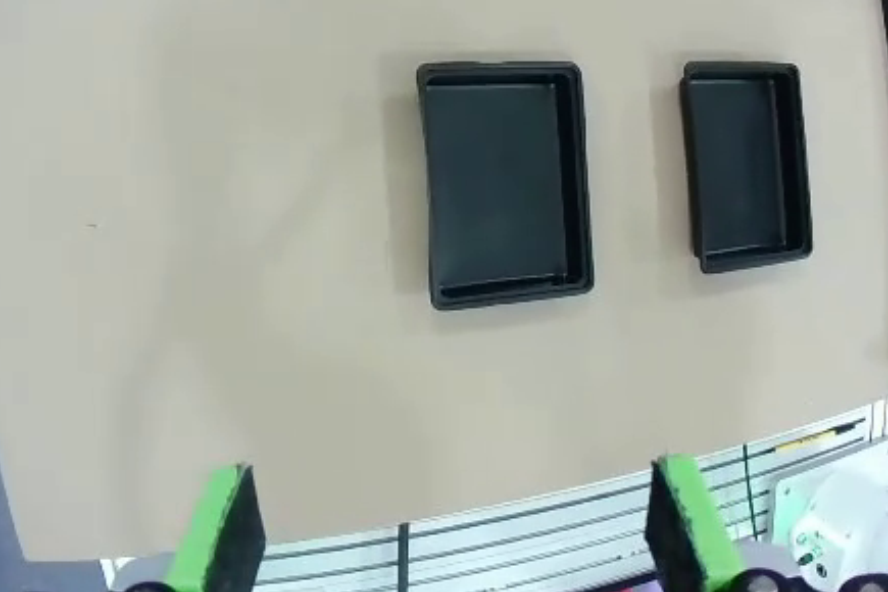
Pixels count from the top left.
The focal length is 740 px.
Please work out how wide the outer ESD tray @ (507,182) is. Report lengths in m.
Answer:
0.131 meters, roughly.
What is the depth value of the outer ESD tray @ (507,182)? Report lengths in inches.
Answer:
It's 23.8 inches away.
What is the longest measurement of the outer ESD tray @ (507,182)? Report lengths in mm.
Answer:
Best guess, 191 millimeters.
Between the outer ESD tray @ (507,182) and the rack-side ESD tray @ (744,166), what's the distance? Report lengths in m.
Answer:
Around 0.246 meters, point to point.
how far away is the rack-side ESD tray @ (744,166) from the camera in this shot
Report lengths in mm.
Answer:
Roughly 669 millimeters from the viewpoint.
